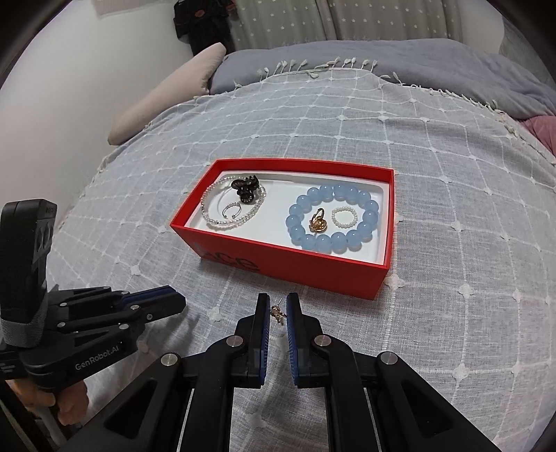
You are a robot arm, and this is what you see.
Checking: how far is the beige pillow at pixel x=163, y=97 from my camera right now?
~61.5 cm

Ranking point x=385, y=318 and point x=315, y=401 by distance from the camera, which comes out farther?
point x=385, y=318

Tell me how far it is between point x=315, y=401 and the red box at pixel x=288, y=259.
~10.5 cm

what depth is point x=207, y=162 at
~32.9 cm

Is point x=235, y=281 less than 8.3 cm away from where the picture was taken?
nope

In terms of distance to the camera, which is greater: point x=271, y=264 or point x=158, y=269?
point x=158, y=269

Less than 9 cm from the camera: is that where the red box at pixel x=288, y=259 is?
nope

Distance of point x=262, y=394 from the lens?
~13.3 cm

